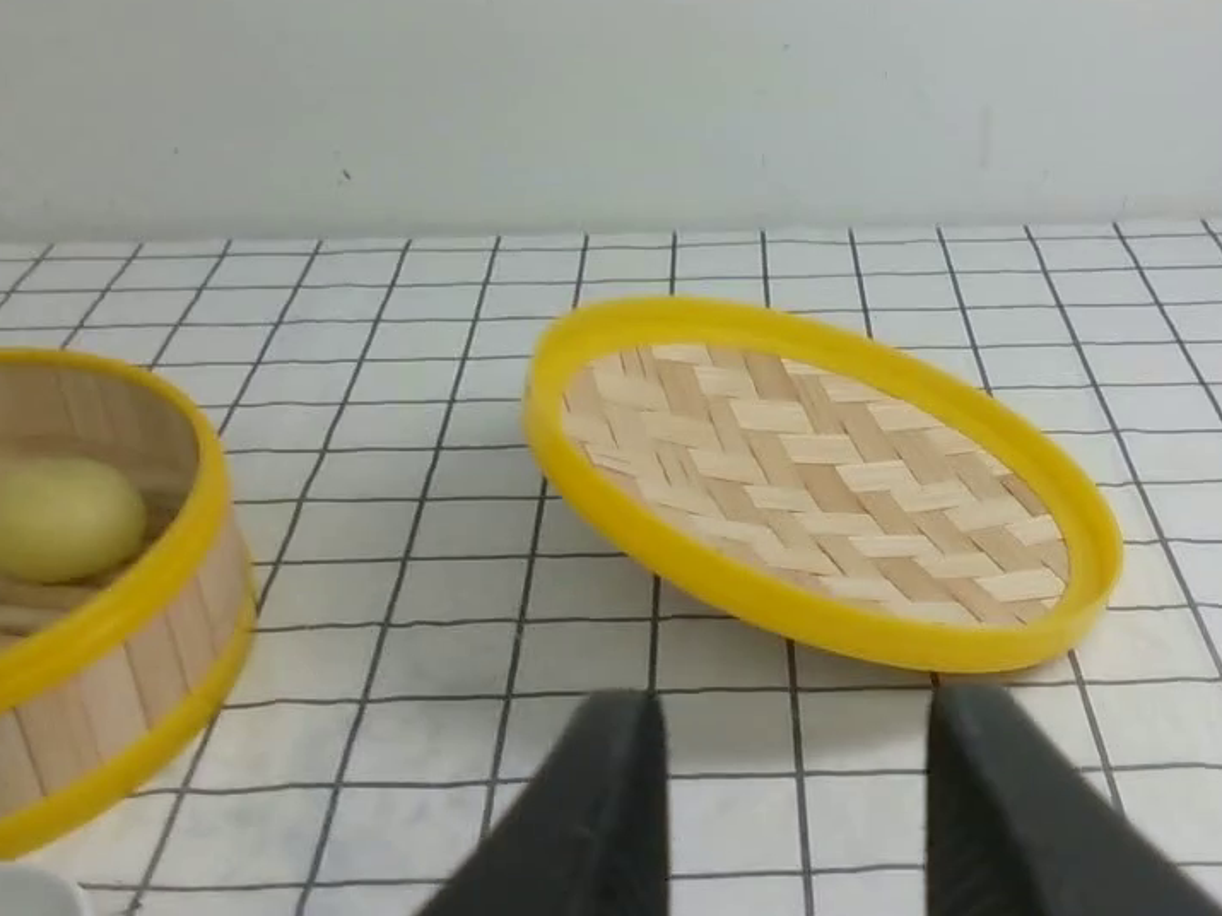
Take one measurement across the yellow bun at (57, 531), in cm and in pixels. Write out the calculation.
Physical size ≈ 4.2 cm
Edges: (54, 459), (60, 582)
Size in the image = √((60 − 54)² + (582 − 459)²) = 123 px
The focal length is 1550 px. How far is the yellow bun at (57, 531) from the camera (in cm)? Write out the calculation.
Depth = focal length × physical size ÷ size in the image = 1550 × 4.2 ÷ 123 = 52.9 cm
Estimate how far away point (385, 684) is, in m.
0.527
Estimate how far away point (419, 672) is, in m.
0.532
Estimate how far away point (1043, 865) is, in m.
0.088
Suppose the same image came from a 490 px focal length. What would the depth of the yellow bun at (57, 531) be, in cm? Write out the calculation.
Depth = focal length × physical size ÷ size in the image = 490 × 4.2 ÷ 123 = 16.7 cm
